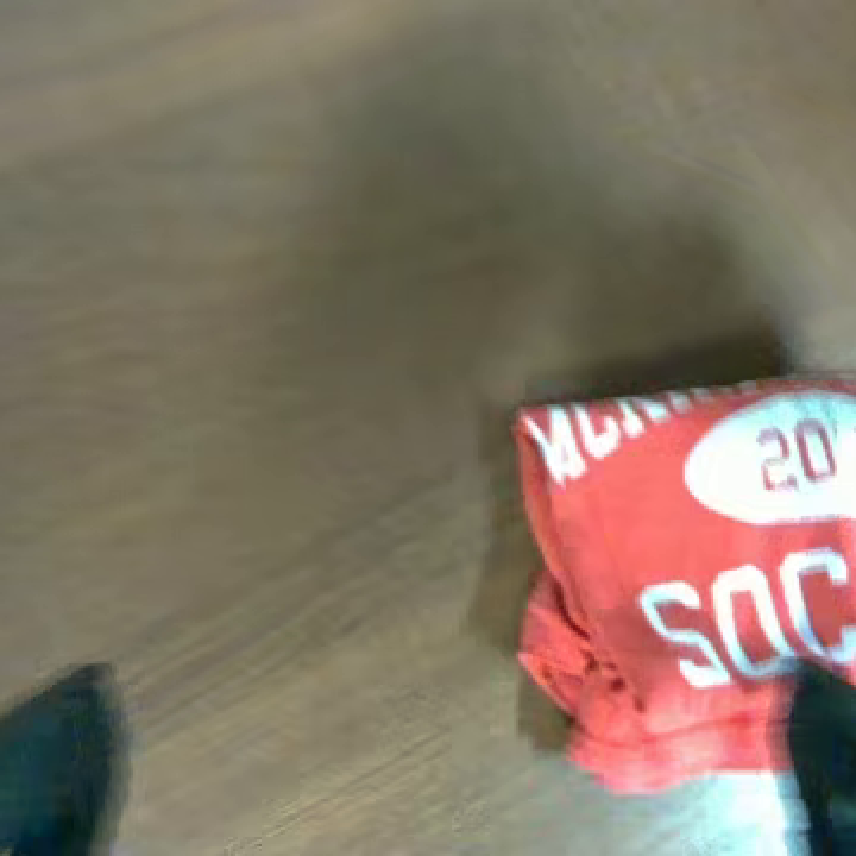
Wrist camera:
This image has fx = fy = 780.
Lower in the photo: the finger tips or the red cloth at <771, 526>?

In the photo, the finger tips appear lower than the red cloth at <771, 526>.

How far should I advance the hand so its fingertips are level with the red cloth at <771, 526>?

Estimated 9.2 inches.

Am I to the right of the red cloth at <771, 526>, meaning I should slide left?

No

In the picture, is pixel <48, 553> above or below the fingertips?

Pixel <48, 553> appears above the fingertips in the picture.

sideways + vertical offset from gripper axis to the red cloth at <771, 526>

Move the gripper 5.8 inches right and 5.0 inches down.

